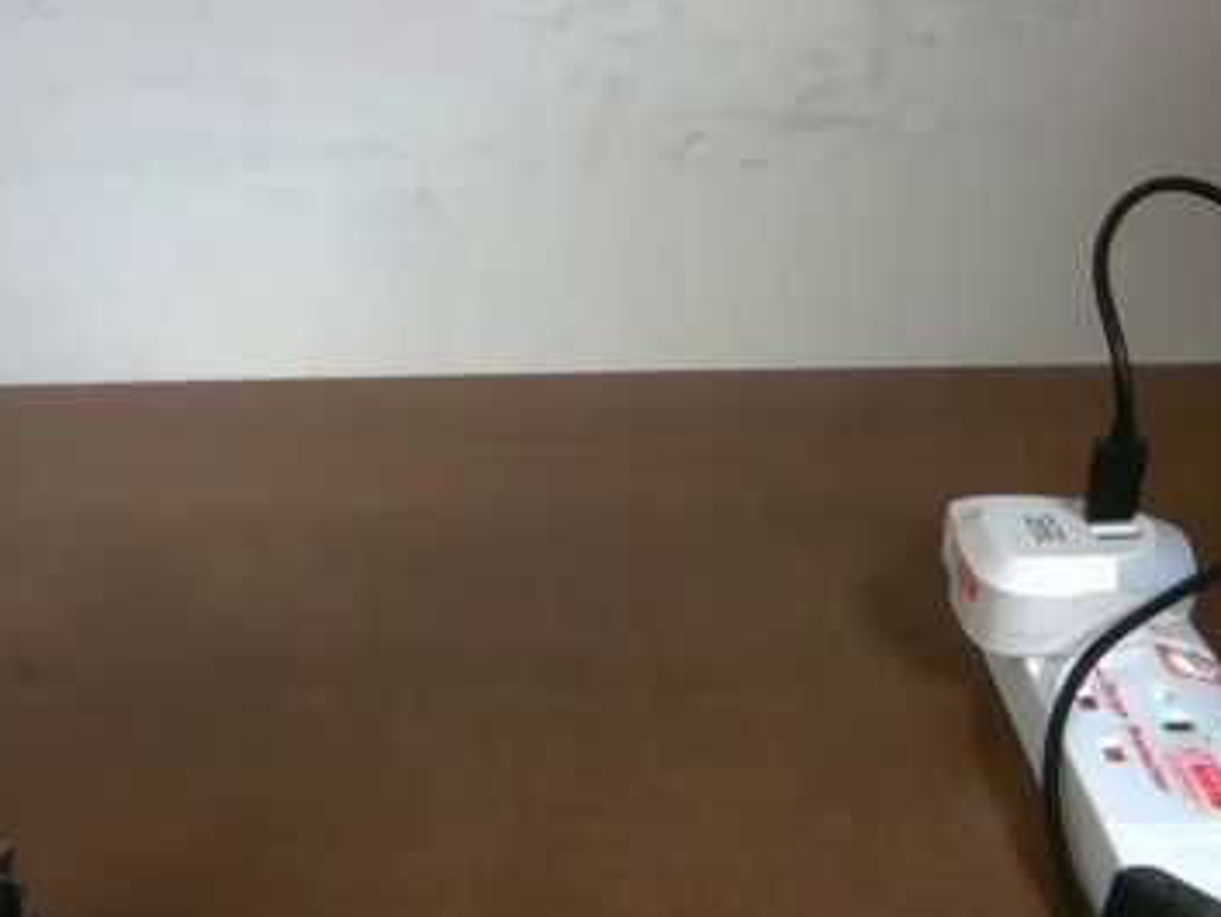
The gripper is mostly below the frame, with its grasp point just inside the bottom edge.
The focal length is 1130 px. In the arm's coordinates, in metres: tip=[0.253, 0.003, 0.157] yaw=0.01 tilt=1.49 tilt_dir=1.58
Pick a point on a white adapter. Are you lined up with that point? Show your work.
White adapter: pixel (1184, 794)
Spot straight below the gripper: below the image
Gap right in the image ≈ 0.159 m
Gap up in the image ≈ 0.158 m
Image right, in the arm's axes = (cos(yaw), sin(yaw)) = (cos(0.01), sin(0.01)) = (1.000, 0.010)
Image up, in the arm's axes = (-sin(yaw), cos(yaw)) = (-0.010, 1.000)
Move = gap right * image right + gap up * image up = 0.159 * (1.000, 0.010) + 0.158 * (-0.010, 1.000) = (0.157, 0.160) m
Goal = tip + move = (0.253, 0.003) + (0.157, 0.160) = (0.410, 0.163) m
Length of the move = sqrt(0.157^2 + 0.160^2) = 0.224 m
Lined up (within 0.02 m)? 0.224 >= 0.02, so no
